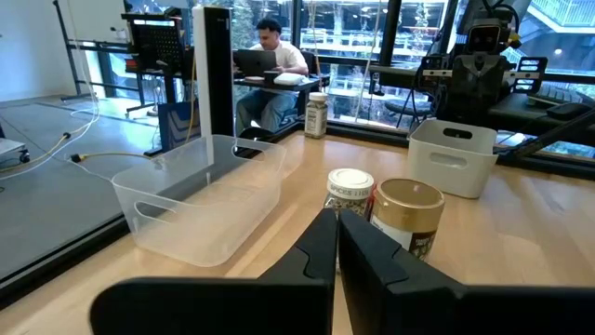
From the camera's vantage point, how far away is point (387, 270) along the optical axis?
0.06 meters

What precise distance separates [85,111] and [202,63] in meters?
3.65

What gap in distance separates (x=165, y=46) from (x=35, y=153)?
1.71 metres

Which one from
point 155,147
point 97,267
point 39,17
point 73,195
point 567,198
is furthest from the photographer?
point 39,17

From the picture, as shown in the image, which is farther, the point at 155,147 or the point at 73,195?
the point at 155,147

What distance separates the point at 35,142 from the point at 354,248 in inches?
157.59

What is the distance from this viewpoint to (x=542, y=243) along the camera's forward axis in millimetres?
390

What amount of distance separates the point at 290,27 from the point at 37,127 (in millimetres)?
3079

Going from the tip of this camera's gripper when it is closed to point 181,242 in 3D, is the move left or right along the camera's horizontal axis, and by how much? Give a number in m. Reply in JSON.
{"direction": "left", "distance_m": 0.132}

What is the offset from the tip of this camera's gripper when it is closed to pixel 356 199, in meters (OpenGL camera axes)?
(0.042, -0.008, -0.170)

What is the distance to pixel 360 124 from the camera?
83.1 centimetres

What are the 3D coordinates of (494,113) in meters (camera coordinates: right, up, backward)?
(0.585, 0.174, -0.901)

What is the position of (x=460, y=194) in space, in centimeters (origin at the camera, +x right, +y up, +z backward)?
(26.5, -4.0, -49.4)

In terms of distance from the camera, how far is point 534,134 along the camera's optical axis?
84.2 centimetres

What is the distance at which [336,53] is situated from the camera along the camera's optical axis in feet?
10.58

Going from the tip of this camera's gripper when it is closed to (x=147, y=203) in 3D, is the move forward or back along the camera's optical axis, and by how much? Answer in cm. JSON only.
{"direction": "forward", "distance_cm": 18.4}

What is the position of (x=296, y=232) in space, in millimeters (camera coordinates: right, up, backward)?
(-5, -79, -386)

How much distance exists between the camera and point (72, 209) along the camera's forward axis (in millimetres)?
1989

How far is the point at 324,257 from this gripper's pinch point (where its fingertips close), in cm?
4.2

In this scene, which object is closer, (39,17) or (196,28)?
(196,28)

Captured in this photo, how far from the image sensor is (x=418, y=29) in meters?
2.73

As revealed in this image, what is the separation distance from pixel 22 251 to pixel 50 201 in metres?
0.58

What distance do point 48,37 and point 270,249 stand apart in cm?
515.4

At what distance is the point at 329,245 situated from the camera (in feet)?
0.25

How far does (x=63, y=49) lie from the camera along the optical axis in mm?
4071

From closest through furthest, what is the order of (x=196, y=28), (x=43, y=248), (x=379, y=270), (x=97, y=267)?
1. (x=379, y=270)
2. (x=97, y=267)
3. (x=196, y=28)
4. (x=43, y=248)
